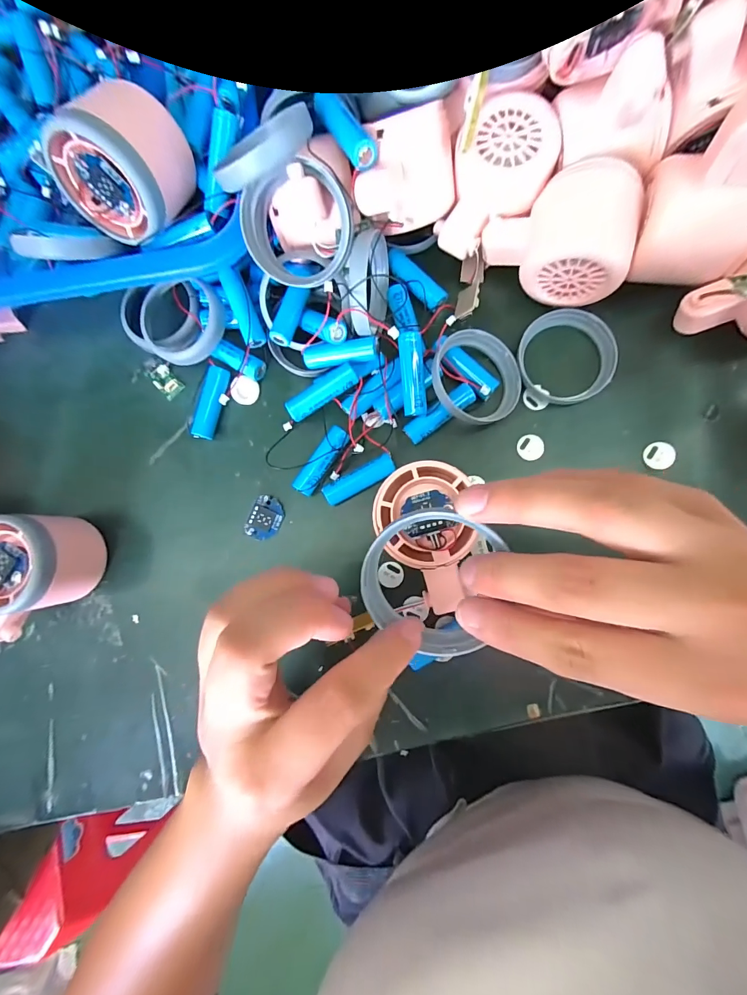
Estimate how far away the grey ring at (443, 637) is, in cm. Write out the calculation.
Opposite edges: (433, 511), (434, 659)
Physical size: about 5.9 cm
Apparent size = sqrt((434 - 433)^2 + (659 - 511)^2) = 148 px
Focal length: about 380 px
Distance = focal length * physical size / apparent size = 380 * 5.9 / 148 = 15.1 cm
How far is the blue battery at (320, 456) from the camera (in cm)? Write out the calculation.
Opposite edges: (343, 429), (299, 493)
Physical size: about 5.1 cm
Apparent size = sqrt((343 - 299)^2 + (493 - 429)^2) = 78 px
Distance = focal length * physical size / apparent size = 380 * 5.1 / 78 = 24.8 cm
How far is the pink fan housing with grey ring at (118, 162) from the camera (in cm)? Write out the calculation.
Opposite edges: (78, 96), (166, 228)
Physical size: about 8.9 cm
Apparent size = sqrt((166 - 78)^2 + (228 - 96)^2) = 159 px
Distance = focal length * physical size / apparent size = 380 * 8.9 / 159 = 21.3 cm
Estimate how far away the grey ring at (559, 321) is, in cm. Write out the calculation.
Opposite edges: (516, 357), (618, 357)
Physical size: about 6.5 cm
Apparent size = 618 - 516 = 102 px
Distance = focal length * physical size / apparent size = 380 * 6.5 / 102 = 24.2 cm
